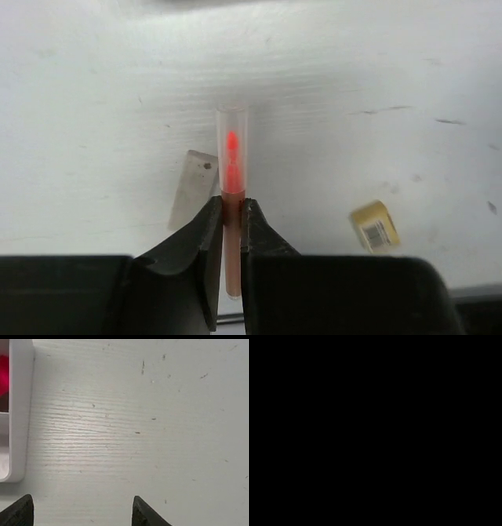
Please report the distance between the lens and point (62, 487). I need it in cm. 30.8 cm
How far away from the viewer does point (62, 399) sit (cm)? 32.4 cm
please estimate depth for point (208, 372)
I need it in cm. 35.2 cm
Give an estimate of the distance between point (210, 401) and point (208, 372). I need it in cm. 3.2 cm
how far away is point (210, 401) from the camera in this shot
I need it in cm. 34.6 cm
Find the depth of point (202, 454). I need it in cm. 33.5 cm
